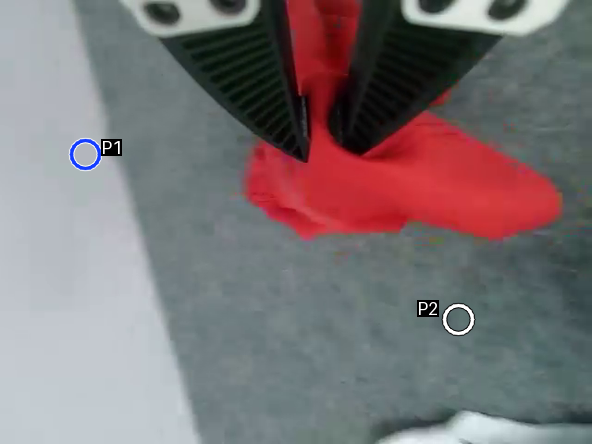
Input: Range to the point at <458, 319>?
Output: Looks like 29.2 cm.
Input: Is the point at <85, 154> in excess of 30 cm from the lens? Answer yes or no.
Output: Yes.
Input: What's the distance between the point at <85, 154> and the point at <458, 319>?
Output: roughly 39.0 cm
